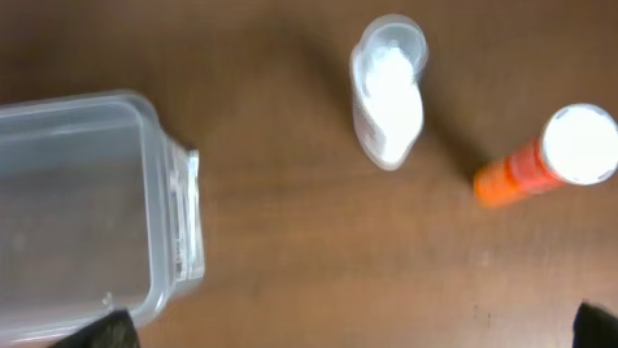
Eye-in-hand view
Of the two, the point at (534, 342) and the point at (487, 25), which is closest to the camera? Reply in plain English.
That's the point at (534, 342).
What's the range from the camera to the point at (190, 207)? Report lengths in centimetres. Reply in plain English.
Roughly 30.9 centimeters from the viewpoint.
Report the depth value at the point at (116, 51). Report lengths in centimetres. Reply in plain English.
Its depth is about 37.3 centimeters.
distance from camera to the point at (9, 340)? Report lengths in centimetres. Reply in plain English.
It's 33.9 centimeters away.
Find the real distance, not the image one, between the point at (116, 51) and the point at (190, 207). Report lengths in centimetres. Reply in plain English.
My estimate is 16.5 centimeters.
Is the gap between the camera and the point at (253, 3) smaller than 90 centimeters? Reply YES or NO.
YES
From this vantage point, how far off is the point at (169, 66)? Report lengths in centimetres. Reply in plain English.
That's 36.5 centimeters.
